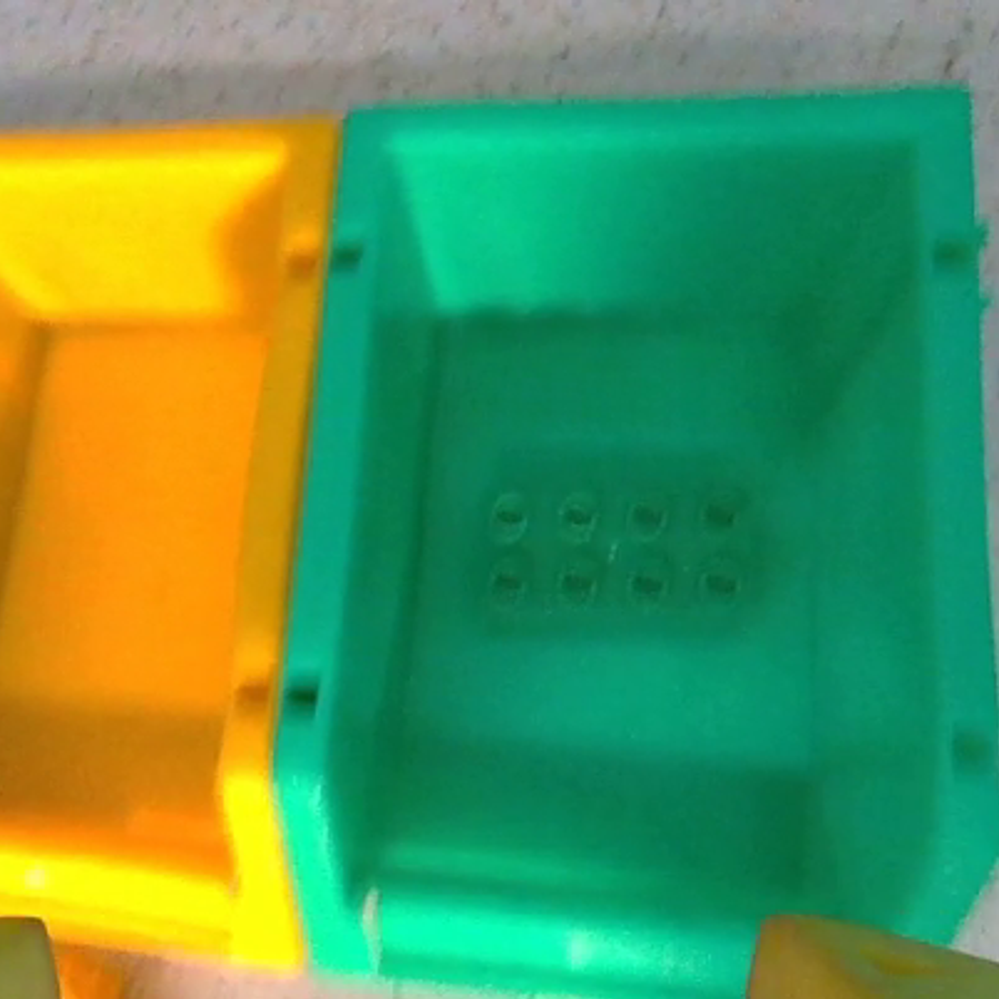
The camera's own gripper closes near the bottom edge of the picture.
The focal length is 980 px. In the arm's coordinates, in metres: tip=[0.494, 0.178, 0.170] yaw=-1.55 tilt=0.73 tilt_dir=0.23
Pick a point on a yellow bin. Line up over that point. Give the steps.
Yellow bin: pixel (3, 644)
Going straight down, the gripper lands at: (496, 907)
Error right in the picture ≈ -0.140 m
Error up in the picture ≈ 0.069 m
Picture right, in the arm's axes = (cos(yaw), sin(yaw)) = (cos(-1.55), sin(-1.55)) = (0.021, -1.000)
Picture up, in the arm's axes = (-sin(yaw), cos(yaw)) = (1.000, 0.021)
Move = error right × picture right + error up × picture up = -0.140 × (0.021, -1.000) + 0.069 × (1.000, 0.021) = (0.066, 0.141) m
New position = tip + move = (0.494, 0.178) + (0.066, 0.141) = (0.560, 0.319) m
Length of the move = √(0.066² + 0.141²) = 0.156 m
Lined up to begin with (within 0.02 m)? 0.156 ≥ 0.02, so no
